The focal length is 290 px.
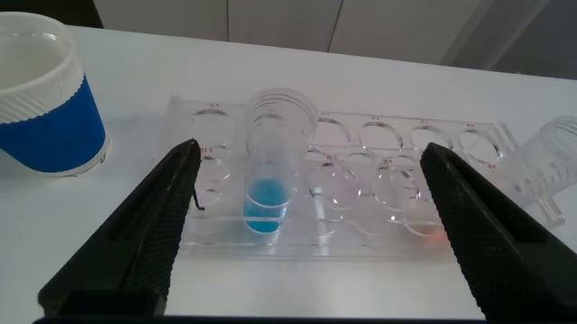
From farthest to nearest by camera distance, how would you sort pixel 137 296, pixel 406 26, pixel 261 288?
pixel 406 26
pixel 261 288
pixel 137 296

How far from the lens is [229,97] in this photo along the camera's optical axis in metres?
0.286

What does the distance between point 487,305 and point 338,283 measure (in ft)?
0.426

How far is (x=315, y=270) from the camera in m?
0.202

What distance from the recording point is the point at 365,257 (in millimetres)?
212

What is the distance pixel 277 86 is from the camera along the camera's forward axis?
0.303m

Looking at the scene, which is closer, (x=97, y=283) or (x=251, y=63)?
(x=97, y=283)

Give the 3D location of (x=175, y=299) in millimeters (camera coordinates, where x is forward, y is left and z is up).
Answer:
(180, 67, -86)

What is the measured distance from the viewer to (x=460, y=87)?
0.344 metres

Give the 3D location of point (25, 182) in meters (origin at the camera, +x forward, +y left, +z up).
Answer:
(0.210, 0.187, -0.016)

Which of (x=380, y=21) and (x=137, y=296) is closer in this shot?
(x=137, y=296)

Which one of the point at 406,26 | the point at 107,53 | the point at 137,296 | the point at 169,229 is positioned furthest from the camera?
the point at 406,26

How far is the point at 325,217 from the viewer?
206 millimetres

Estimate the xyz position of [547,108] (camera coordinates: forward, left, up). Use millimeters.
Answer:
(345, -315, 63)

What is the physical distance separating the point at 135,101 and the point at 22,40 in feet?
0.322

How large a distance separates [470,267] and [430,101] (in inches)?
10.94

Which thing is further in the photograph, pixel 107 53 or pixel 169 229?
pixel 107 53

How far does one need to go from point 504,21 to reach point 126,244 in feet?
4.072

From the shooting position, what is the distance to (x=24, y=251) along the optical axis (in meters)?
0.184

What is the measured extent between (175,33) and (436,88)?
932 mm

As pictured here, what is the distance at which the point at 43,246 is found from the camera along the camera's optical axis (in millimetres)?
188

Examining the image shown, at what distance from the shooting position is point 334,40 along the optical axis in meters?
1.097

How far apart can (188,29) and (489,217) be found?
43.64 inches
